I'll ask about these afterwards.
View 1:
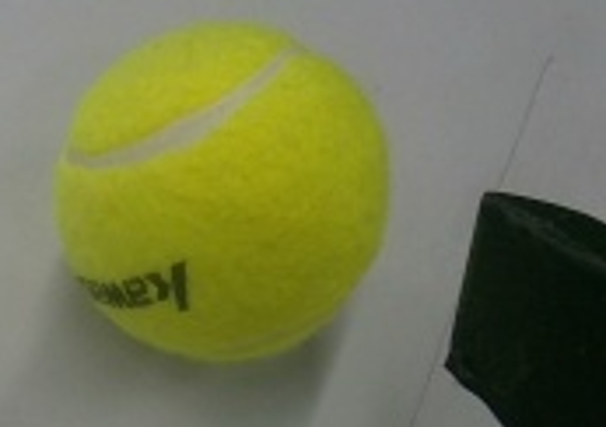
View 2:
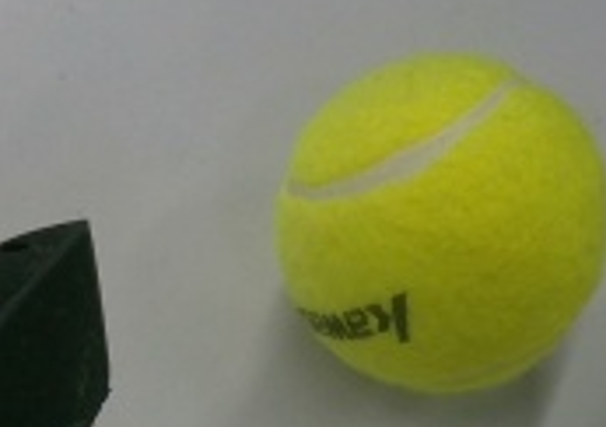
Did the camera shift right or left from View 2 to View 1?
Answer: Right.
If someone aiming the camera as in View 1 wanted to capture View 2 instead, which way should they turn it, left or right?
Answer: Left.
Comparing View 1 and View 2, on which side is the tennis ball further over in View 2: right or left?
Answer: Right.
